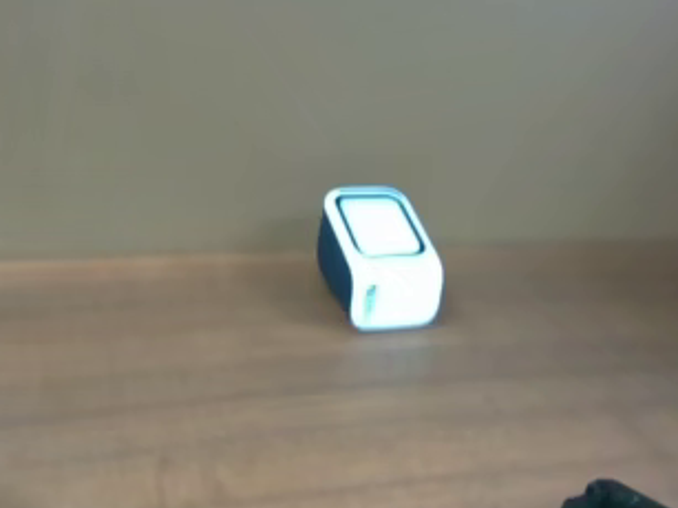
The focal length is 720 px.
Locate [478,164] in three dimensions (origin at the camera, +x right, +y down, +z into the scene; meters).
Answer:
(0.144, -0.095, 0.791)

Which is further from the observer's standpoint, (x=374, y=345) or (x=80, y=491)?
(x=374, y=345)

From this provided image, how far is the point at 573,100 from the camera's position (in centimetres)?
79.4

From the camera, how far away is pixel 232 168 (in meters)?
0.69

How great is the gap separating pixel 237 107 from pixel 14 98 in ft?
0.65

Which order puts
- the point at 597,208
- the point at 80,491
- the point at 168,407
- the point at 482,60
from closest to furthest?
the point at 80,491
the point at 168,407
the point at 482,60
the point at 597,208

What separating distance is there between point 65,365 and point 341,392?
0.709ft

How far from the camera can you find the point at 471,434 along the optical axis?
21.68 inches

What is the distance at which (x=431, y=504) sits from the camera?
1.577 feet

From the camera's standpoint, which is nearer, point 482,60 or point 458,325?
point 458,325

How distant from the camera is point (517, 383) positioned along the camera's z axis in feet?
2.03

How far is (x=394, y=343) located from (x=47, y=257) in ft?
1.10

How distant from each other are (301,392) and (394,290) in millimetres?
135

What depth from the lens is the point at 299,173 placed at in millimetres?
721

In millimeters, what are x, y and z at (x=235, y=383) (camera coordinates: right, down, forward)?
(-81, 100, 551)

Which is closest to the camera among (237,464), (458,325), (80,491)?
(80,491)

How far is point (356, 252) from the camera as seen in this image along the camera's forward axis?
638 mm

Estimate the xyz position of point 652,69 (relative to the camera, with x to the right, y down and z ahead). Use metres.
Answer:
(0.328, -0.195, 0.813)

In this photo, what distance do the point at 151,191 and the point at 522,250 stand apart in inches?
16.60

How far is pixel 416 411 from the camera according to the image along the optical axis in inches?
22.13

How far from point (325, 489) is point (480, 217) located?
43.4 centimetres

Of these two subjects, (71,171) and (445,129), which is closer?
(71,171)

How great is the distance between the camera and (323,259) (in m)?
0.69
